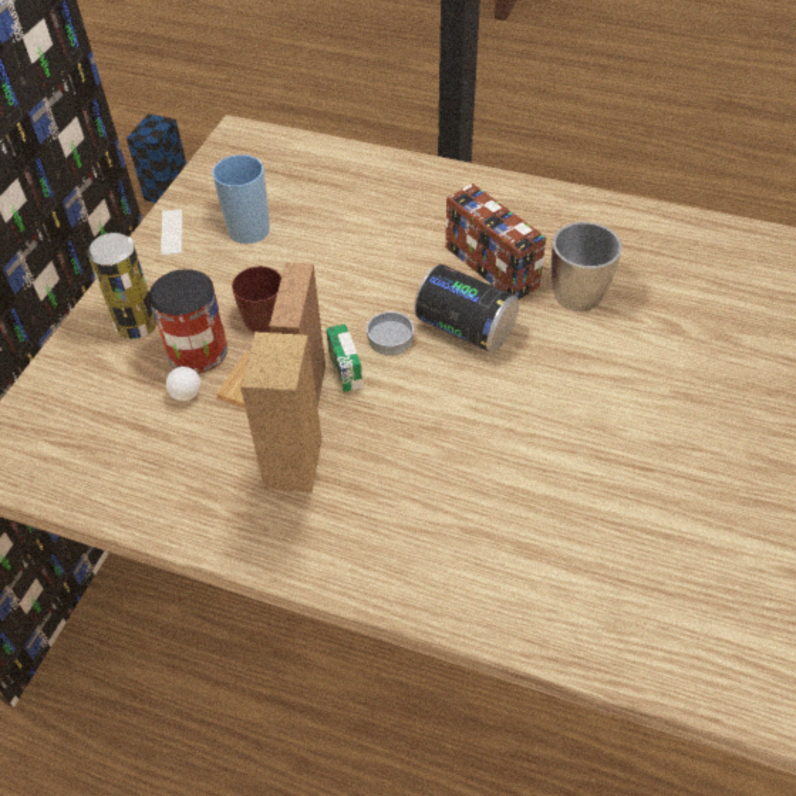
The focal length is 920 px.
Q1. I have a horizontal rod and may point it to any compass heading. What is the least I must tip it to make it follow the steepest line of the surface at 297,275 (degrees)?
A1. 0 deg.

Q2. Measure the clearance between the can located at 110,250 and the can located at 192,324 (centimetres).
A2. 3.3 centimetres.

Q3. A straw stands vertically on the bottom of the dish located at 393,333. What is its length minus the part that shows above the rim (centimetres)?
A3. 1.4 centimetres.

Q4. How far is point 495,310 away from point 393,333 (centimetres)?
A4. 14.1 centimetres.

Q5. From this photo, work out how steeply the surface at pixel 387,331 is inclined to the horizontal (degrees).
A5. 0 deg.

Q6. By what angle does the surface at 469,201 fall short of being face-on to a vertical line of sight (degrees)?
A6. 0 deg.

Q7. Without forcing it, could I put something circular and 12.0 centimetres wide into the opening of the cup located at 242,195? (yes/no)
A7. No.

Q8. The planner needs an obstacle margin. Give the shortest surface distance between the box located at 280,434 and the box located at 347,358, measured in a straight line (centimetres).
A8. 7.2 centimetres.

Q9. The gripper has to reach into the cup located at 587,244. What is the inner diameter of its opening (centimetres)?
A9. 7.7 centimetres.

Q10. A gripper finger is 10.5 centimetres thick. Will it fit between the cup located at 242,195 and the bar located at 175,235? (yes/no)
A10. No.

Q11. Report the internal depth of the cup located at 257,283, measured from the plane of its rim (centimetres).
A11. 5.9 centimetres.

